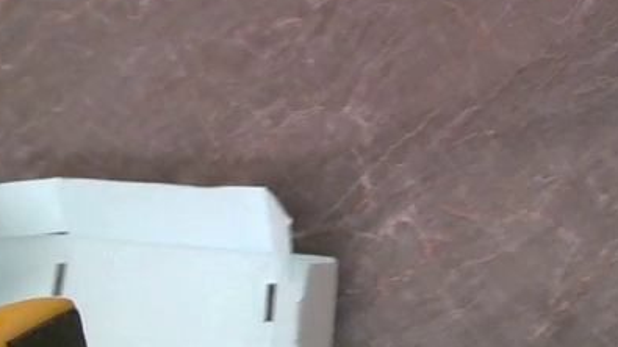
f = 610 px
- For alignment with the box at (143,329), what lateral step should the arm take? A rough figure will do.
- left: 0.14 m
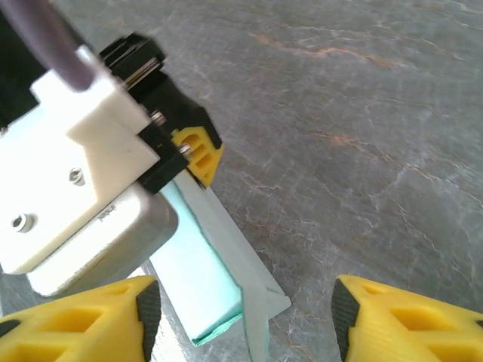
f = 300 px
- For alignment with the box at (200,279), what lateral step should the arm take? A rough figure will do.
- left: 0.02 m
